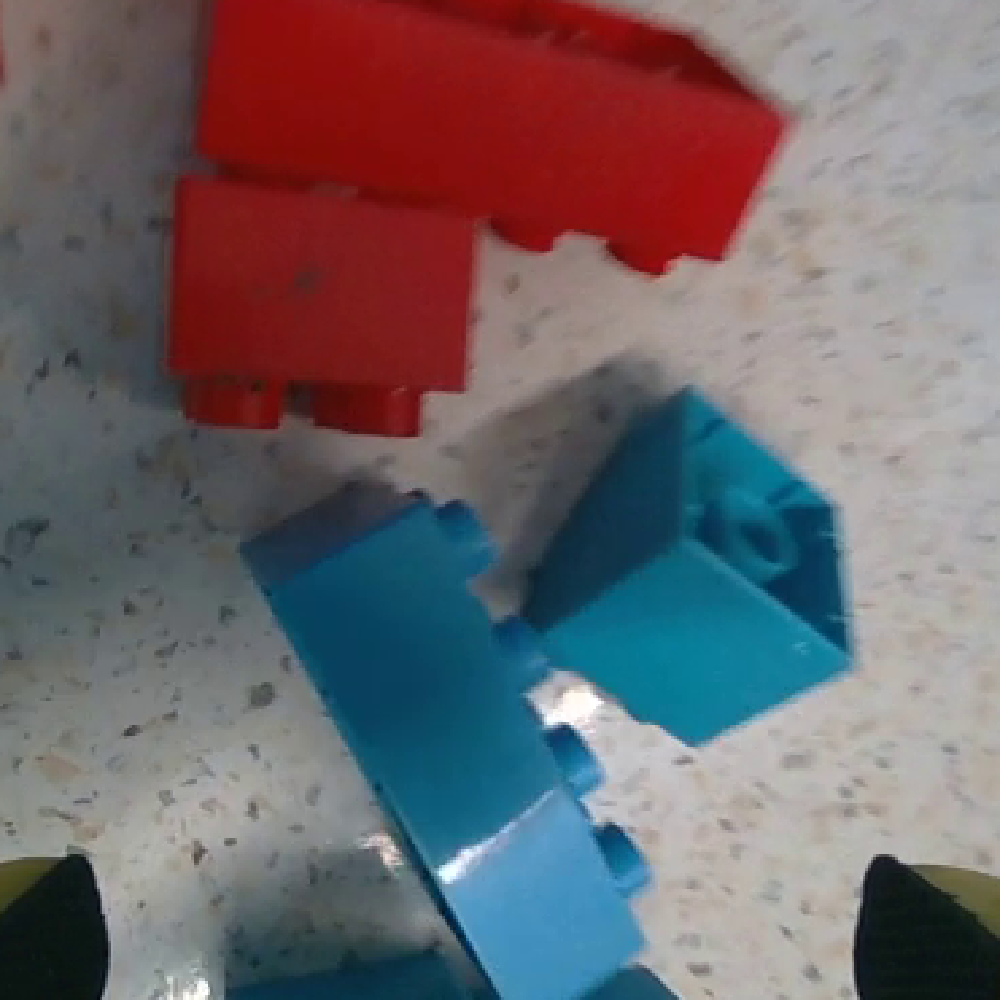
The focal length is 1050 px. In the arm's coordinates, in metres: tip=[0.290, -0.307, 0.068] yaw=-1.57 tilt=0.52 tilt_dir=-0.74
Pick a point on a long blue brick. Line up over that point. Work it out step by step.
Long blue brick: pixel (462, 774)
Spot straight below the gripper: (401, 817)
Error right in the picture ≈ 0.007 m
Error up in the picture ≈ 0.004 m
Picture right, in the arm's axes = (cos(yaw), sin(yaw)) = (cos(-1.57), sin(-1.57)) = (0.001, -1.000)
Picture up, in the arm's axes = (-sin(yaw), cos(yaw)) = (1.000, 0.001)
Move = error right * picture right + error up * picture up = 0.007 * (0.001, -1.000) + 0.004 * (1.000, 0.001) = (0.004, -0.007) m
Goal = tip + move = (0.290, -0.307) + (0.004, -0.007) = (0.294, -0.314) m
Distance to move = sqrt(0.004^2 + (-0.007)^2) = 0.008 m
Lined up before the move (within 0.02 m)? 0.008 < 0.02, so yes
